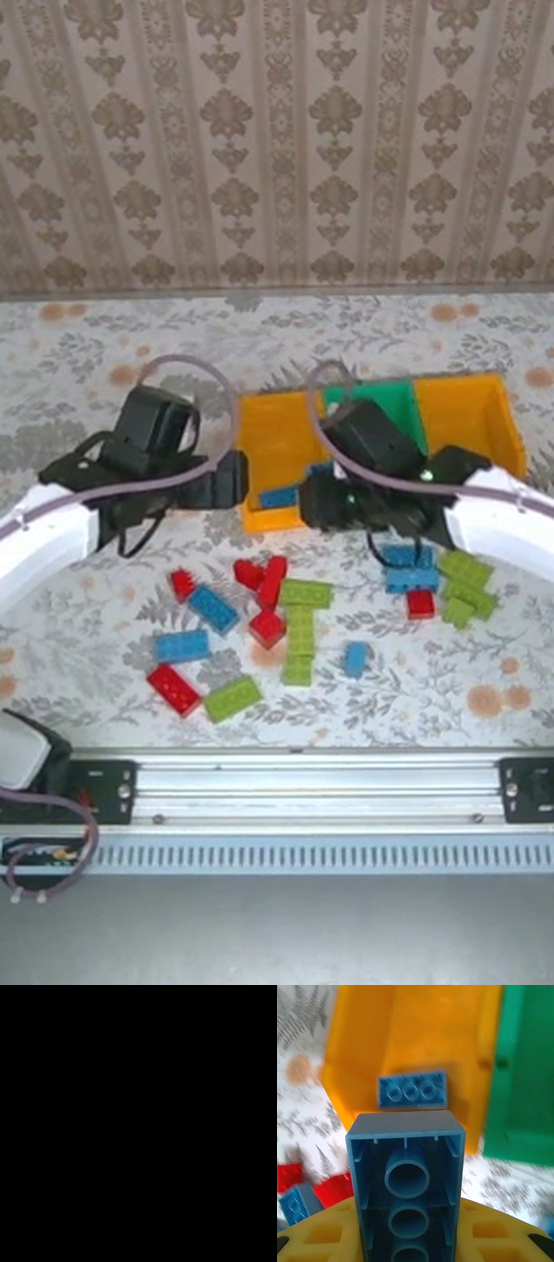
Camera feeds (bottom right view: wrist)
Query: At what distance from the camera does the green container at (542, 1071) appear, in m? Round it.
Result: 0.19 m
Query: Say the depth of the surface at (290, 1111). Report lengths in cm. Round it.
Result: 27 cm
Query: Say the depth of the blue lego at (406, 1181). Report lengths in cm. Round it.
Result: 8 cm
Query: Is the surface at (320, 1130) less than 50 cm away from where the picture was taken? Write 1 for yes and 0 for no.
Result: 1
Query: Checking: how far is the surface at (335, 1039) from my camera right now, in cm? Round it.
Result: 17 cm
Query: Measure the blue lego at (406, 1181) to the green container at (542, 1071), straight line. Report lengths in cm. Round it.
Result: 17 cm
